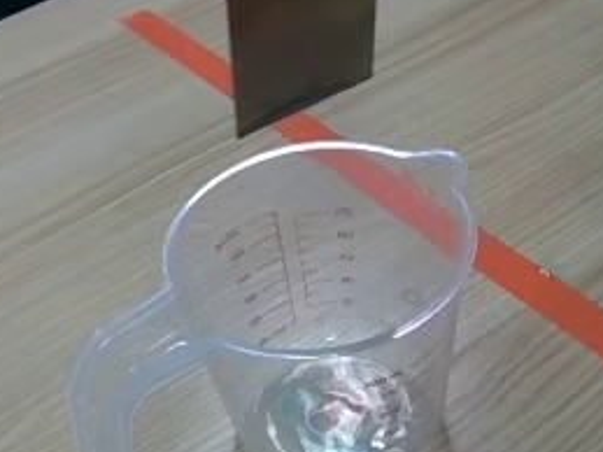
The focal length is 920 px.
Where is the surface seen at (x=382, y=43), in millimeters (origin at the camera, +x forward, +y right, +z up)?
(542, 45, 101)

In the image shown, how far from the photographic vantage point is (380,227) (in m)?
0.319

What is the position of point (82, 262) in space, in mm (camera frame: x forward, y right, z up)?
(423, -102, -17)

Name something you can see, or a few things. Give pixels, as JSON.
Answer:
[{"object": "clear cup", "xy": [315, 322]}]

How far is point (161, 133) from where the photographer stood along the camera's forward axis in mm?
495

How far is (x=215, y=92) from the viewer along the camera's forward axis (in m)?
0.521

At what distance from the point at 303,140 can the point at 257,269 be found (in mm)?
157

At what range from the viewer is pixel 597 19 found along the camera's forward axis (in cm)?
53.3

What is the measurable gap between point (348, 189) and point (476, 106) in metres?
0.189

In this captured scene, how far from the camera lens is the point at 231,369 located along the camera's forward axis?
0.271 meters

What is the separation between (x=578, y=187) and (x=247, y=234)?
17.7cm

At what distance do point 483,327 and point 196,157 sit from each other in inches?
7.22

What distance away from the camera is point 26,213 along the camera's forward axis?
0.455m

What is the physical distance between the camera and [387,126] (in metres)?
0.477

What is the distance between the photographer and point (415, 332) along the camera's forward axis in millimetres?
263
